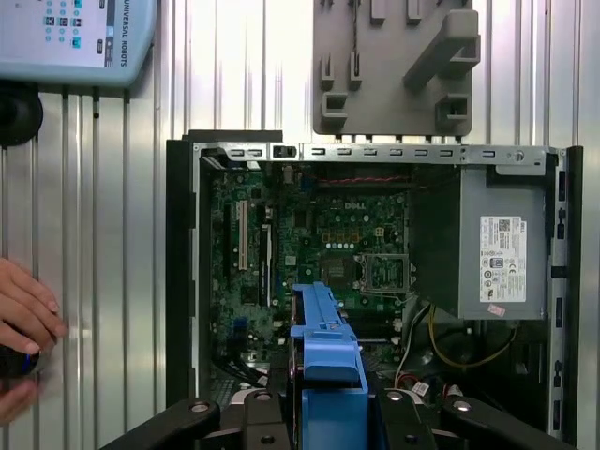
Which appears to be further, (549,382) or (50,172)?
(50,172)

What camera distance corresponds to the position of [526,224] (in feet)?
1.10

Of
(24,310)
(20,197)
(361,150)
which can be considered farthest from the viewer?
(20,197)

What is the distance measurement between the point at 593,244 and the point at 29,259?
0.76 m

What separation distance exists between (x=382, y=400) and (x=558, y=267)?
297 millimetres

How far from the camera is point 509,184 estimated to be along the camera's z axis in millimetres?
330

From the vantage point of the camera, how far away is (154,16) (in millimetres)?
451

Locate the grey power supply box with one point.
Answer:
[502, 243]

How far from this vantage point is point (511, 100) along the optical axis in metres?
0.49

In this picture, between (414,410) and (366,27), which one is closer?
(414,410)

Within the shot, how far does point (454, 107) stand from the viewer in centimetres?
46.6

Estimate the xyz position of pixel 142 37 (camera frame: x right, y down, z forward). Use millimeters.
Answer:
(-189, -232, 447)

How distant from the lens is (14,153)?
485mm

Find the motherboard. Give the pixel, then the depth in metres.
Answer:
(310, 253), 0.473 metres

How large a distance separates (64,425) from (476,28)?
672mm

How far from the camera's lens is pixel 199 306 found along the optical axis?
1.071 feet

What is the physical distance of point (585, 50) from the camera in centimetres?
49.5

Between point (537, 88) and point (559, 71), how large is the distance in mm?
37

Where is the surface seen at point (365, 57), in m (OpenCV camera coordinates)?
(0.088, -0.223, 0.482)
